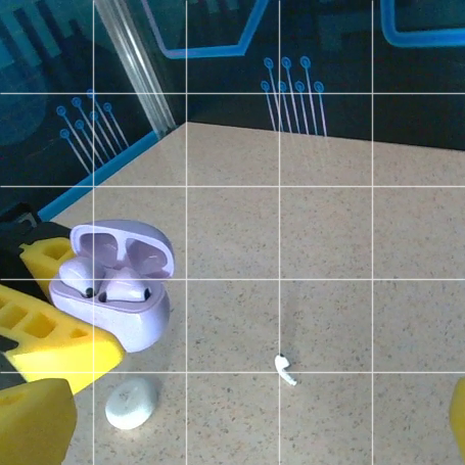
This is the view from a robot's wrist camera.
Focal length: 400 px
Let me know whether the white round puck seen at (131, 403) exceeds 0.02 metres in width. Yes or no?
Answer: Yes
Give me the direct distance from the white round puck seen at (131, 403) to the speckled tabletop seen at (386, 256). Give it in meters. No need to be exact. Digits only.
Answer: 0.31
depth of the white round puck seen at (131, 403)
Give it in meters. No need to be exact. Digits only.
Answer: 0.37
